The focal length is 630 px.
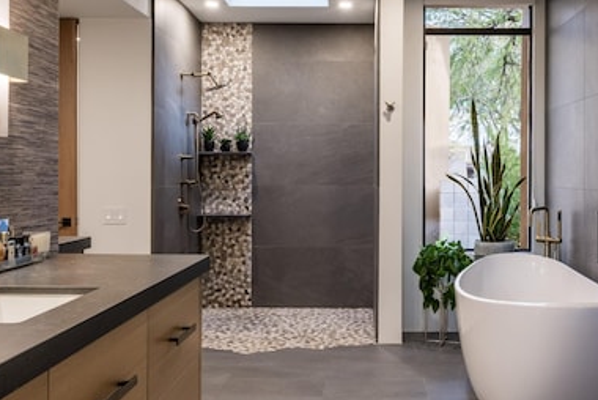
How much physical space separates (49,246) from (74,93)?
2.17 meters

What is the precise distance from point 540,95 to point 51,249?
11.8 ft

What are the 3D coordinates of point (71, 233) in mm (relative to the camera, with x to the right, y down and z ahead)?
(-1580, 232, 4610)

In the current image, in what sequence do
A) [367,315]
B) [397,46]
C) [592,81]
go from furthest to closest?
[367,315]
[397,46]
[592,81]

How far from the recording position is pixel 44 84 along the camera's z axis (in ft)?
8.87

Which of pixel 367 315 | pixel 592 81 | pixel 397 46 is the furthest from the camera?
pixel 367 315

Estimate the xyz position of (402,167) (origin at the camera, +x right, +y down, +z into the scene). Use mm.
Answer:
(751, -235, 4520)

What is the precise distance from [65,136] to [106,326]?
133 inches

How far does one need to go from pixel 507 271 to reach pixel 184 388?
2.66 m

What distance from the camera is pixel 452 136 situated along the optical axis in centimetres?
483

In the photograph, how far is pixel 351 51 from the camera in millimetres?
5699

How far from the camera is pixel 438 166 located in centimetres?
483

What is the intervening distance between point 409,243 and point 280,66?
209cm

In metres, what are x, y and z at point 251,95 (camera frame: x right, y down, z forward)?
(-0.43, -0.96, 5.82)

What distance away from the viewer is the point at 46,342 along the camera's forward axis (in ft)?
4.02

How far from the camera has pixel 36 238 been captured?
2.39 metres

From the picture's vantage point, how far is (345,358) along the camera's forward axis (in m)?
4.28

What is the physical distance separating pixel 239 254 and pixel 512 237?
246cm

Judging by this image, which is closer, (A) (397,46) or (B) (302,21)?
(A) (397,46)

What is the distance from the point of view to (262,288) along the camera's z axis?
19.2 feet

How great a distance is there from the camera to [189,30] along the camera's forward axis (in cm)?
543

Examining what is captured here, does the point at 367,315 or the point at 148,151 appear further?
the point at 367,315

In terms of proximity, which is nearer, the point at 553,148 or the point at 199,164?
the point at 553,148
